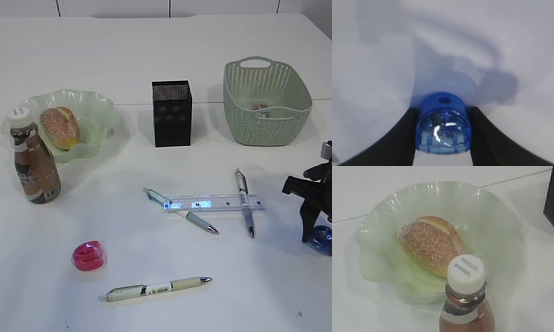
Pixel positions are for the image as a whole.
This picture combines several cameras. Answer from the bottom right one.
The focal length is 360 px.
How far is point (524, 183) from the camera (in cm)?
60.9
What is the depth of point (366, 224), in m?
0.490
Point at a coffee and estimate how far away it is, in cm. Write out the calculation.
Pixel: (466, 323)
Opposite edges: (440, 314), (493, 314)
Apparent size = 493 - 440 = 53 px
Real size ≈ 5.1 cm
Distance from the camera = focal length × real size / apparent size = 360 × 5.1 / 53 = 34.6 cm
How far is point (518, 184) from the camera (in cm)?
60.9
